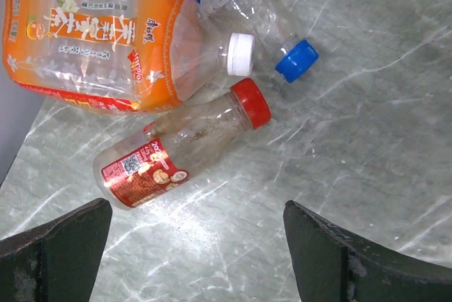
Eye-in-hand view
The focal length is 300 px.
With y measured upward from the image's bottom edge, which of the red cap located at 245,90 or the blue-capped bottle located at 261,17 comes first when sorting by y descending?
the blue-capped bottle
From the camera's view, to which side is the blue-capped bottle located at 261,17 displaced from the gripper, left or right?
right
